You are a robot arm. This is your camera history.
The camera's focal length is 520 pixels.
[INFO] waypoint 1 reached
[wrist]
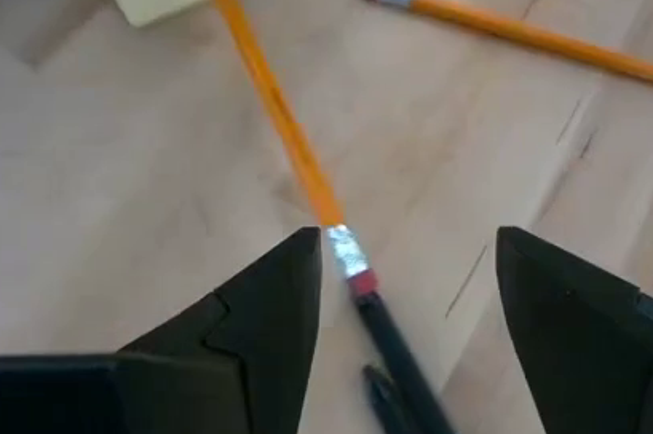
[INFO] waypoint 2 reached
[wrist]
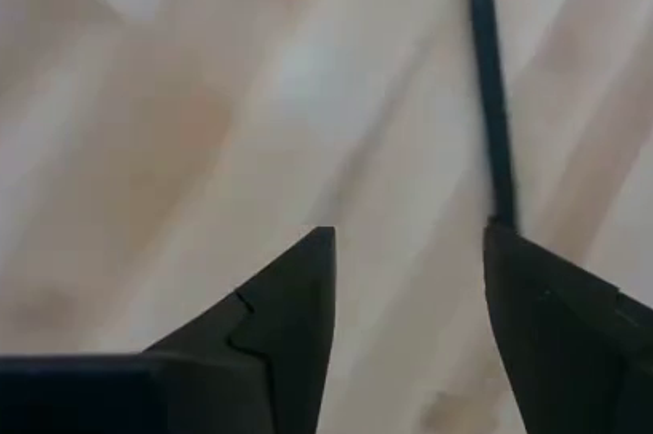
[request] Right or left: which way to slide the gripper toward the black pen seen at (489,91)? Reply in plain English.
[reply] Right, judging by the image.
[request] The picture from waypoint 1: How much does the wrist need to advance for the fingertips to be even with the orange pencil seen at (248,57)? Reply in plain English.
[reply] Approx. 0.096 m.
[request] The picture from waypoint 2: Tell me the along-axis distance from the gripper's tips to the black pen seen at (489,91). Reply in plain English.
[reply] It's 0.115 m.
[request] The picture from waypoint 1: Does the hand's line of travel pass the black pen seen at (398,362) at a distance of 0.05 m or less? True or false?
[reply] false
